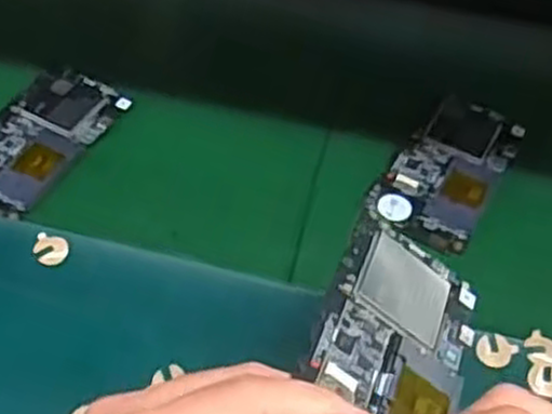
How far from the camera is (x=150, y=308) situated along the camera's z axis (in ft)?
1.39

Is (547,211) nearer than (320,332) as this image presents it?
No

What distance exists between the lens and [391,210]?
50.1 centimetres

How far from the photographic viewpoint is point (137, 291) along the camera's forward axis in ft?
1.42

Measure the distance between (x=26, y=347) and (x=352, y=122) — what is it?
394mm

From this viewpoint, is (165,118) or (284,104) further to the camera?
(284,104)

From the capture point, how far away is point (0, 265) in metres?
0.45

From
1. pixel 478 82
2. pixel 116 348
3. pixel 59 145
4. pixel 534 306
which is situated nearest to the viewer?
pixel 116 348

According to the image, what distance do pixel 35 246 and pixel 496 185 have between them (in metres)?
0.28

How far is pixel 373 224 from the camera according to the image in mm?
364

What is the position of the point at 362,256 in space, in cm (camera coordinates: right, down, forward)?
(3.6, 2.1, 35.0)

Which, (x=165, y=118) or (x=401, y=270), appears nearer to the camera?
(x=401, y=270)

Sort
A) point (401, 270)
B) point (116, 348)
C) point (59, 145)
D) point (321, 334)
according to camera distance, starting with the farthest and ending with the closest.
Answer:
point (59, 145) > point (116, 348) > point (401, 270) > point (321, 334)

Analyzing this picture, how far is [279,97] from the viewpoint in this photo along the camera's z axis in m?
0.75

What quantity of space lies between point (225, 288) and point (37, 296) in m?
0.10

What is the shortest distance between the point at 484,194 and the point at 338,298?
0.21m

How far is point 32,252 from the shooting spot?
449mm

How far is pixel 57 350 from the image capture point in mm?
414

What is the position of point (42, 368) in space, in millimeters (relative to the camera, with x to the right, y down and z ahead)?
(-115, 79, 408)

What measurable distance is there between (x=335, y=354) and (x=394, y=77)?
0.45m

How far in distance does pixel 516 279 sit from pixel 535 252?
25 mm

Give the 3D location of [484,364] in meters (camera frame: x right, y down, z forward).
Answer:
(0.106, 0.080, 0.425)

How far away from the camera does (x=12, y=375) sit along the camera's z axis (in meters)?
0.41
